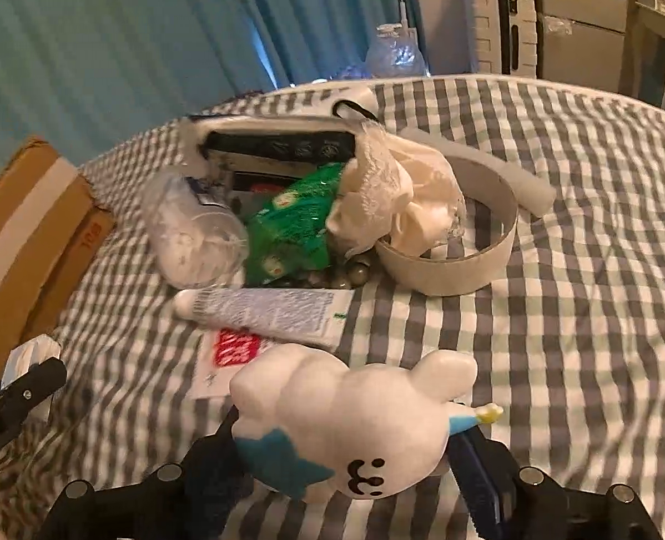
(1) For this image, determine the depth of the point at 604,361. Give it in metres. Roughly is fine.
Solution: I'd say 0.12 m.
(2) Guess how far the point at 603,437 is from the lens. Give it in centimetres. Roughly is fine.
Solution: 10 cm.
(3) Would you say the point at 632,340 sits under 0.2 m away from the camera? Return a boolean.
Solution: true
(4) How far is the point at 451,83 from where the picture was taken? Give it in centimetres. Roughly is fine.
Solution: About 25 cm from the camera.
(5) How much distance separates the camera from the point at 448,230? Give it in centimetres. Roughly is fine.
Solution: 16 cm from the camera.
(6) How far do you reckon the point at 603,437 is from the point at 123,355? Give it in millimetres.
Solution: Close to 301 mm.
